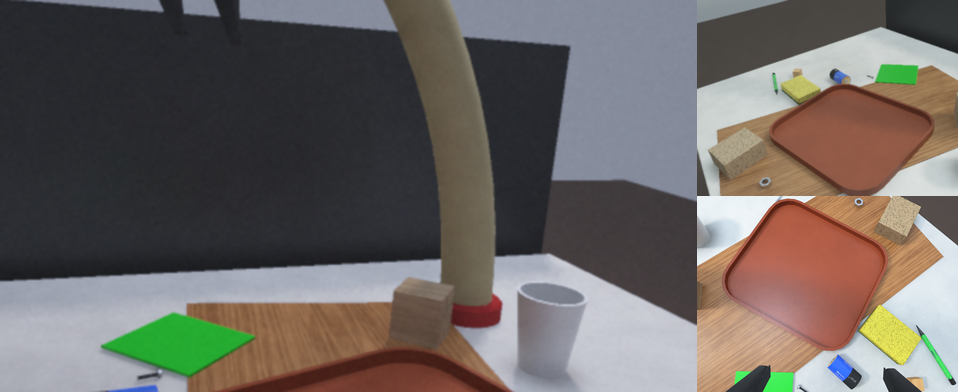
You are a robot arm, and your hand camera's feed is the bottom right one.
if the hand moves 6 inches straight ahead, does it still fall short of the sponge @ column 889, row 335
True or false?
True.
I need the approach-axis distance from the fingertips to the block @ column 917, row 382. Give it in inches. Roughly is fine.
Roughly 10 inches.
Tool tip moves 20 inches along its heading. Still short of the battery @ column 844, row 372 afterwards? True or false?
False.
